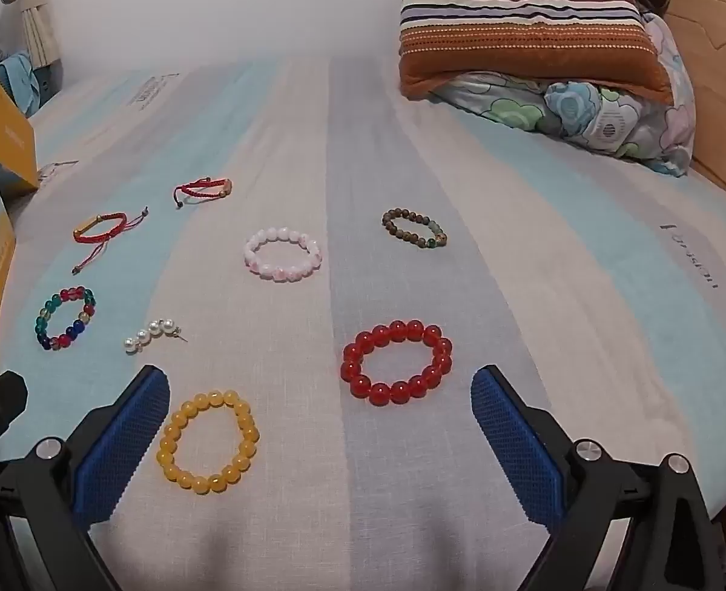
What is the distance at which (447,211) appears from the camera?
410 mm

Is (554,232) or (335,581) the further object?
(554,232)

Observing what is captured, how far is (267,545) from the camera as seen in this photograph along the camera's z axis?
6.33 inches

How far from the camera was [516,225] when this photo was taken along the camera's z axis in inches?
15.67

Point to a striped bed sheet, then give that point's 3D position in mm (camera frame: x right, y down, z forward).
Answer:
(376, 145), at (25, -238, 565)

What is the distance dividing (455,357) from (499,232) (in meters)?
0.186

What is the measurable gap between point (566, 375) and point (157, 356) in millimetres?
304

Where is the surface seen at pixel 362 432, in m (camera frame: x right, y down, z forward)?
(0.001, 0.083, 0.217)

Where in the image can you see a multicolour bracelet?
[67, 318]

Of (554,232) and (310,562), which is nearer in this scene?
(310,562)

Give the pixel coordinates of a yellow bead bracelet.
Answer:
(207, 440)

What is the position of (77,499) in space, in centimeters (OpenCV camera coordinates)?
(-5.6, 4.4, 5.1)

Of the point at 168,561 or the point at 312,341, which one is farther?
the point at 312,341

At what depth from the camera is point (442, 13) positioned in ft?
2.240

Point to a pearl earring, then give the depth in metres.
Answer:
[150, 336], 0.250 metres

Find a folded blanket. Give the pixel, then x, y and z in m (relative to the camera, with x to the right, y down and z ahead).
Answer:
(527, 30), at (0.372, -0.549, 0.593)

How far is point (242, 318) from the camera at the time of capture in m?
0.272

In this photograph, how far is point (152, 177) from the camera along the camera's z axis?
452 millimetres

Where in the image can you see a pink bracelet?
(282, 254)

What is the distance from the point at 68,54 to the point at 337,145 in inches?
49.93

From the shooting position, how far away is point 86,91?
82.2cm

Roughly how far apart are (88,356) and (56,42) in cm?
142.9

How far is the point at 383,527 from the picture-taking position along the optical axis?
0.572 feet
